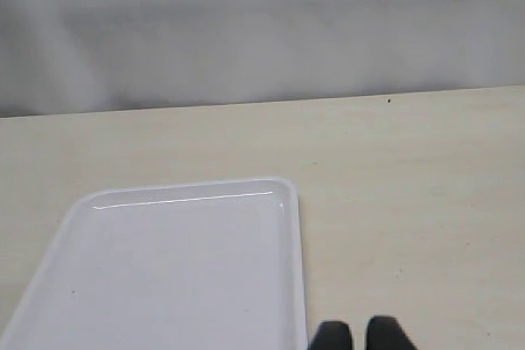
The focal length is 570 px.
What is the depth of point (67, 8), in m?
0.61
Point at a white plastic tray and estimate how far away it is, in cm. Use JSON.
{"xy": [157, 320], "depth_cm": 39.1}
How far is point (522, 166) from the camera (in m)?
0.54
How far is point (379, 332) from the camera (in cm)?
10.7
